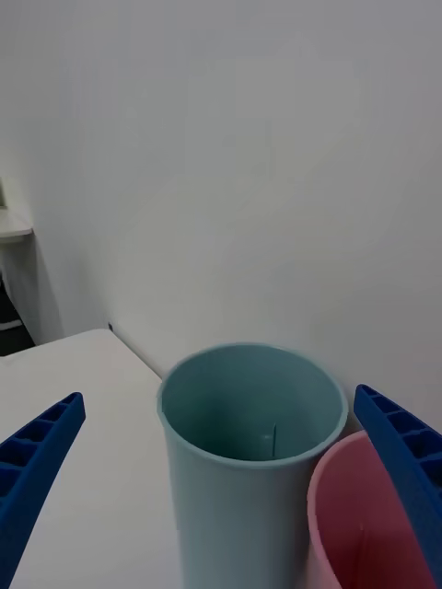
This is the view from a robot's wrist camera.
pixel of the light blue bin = (x=239, y=515)
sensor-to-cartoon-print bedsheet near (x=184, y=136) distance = Can't see any cartoon-print bedsheet
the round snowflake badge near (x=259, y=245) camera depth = No round snowflake badge in this image
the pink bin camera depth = 11.4 inches
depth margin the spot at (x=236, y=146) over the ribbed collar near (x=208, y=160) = Not in the image
